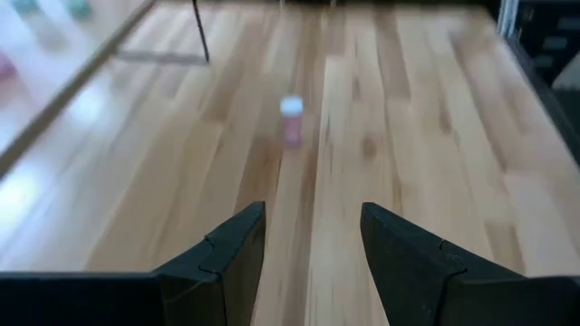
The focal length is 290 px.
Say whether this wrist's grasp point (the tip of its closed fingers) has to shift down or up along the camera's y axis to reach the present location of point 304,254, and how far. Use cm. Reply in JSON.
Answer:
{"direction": "down", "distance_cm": 7.1}

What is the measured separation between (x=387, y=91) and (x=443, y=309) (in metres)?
0.426

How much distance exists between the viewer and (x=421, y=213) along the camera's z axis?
32.0cm

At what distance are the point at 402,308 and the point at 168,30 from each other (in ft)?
2.096

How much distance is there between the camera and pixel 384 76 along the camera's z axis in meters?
0.467

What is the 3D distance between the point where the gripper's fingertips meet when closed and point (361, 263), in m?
0.203

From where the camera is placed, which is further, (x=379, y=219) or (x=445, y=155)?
(x=445, y=155)

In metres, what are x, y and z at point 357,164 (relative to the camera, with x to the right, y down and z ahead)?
(0.081, -0.001, 0.361)

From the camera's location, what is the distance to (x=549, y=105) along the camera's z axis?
419mm

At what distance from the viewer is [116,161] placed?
1.216 ft

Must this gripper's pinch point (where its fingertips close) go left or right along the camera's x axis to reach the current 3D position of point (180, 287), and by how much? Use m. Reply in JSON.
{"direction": "left", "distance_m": 0.025}

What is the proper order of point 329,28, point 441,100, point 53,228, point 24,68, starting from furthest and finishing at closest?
point 329,28, point 441,100, point 53,228, point 24,68

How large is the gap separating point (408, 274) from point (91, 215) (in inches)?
14.03

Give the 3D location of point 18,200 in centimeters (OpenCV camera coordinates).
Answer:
(-31.8, 4.1, 33.7)

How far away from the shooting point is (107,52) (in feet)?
0.882

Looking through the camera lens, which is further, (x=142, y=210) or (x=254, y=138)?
(x=254, y=138)

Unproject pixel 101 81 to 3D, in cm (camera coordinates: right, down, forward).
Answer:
(-31.1, -13.8, 47.4)

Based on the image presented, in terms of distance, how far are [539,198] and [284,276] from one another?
29.8 cm

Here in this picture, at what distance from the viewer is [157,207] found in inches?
12.96

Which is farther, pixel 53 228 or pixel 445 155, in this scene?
pixel 445 155

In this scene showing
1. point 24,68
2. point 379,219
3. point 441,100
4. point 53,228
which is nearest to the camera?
point 379,219

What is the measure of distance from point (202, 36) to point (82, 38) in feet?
0.728

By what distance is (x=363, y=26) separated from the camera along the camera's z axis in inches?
22.17

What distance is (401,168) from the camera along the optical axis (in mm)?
356

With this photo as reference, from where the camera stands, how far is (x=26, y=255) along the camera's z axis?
0.975ft

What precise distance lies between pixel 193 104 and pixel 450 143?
362 millimetres

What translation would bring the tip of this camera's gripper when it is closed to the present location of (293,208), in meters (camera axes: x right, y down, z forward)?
(-0.009, 0.029, 0.216)
